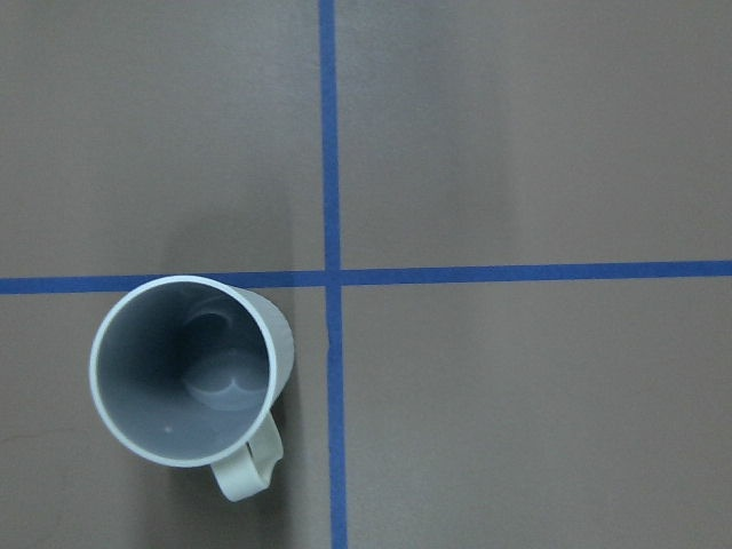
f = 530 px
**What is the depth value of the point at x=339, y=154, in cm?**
It's about 34 cm away.

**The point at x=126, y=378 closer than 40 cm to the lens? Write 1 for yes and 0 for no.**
1

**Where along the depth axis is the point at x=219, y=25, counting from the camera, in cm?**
34 cm from the camera.

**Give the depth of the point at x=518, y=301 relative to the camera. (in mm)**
The point at x=518, y=301 sits about 335 mm away.

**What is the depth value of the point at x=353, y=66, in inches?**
It's roughly 13 in from the lens.

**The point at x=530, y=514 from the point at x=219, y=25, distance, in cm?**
37 cm

